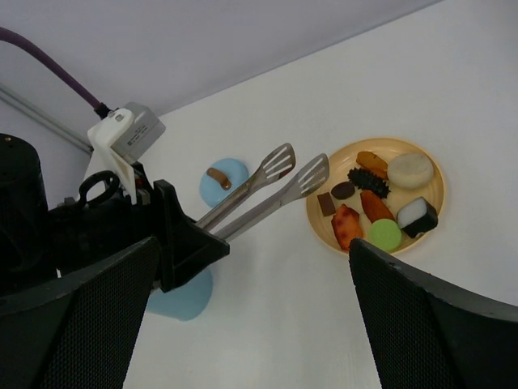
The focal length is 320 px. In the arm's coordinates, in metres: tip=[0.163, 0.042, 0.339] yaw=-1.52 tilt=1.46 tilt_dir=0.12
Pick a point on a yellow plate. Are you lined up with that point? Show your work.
Yellow plate: pixel (387, 147)
Going straight down, the gripper lands at: (379, 338)
Offset right in the image ≈ 0.068 m
Offset up in the image ≈ 0.272 m
Image right, in the arm's axes = (cos(yaw), sin(yaw)) = (cos(-1.52), sin(-1.52)) = (0.051, -0.999)
Image up, in the arm's axes = (-sin(yaw), cos(yaw)) = (0.999, 0.051)
Move = offset right × image right + offset up × image up = 0.068 × (0.051, -0.999) + 0.272 × (0.999, 0.051) = (0.275, -0.054) m
Target = tip + move = (0.163, 0.042) + (0.275, -0.054) = (0.438, -0.012) m
Length of the move = √(0.275² + (-0.054)²) = 0.280 m
Lined up (within 0.02 m)? 0.280 ≥ 0.02, so no
